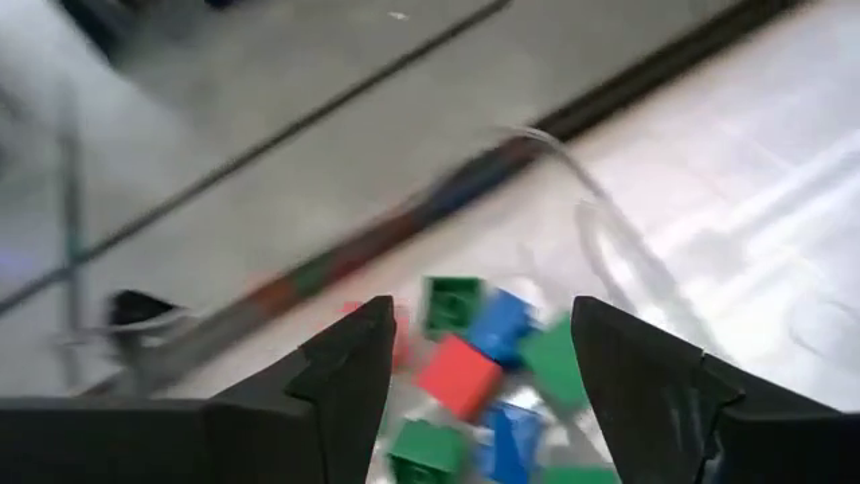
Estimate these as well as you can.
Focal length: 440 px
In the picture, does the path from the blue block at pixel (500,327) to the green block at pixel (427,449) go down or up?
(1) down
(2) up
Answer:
(1) down
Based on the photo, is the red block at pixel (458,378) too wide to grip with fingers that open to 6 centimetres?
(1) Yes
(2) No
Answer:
(2) No
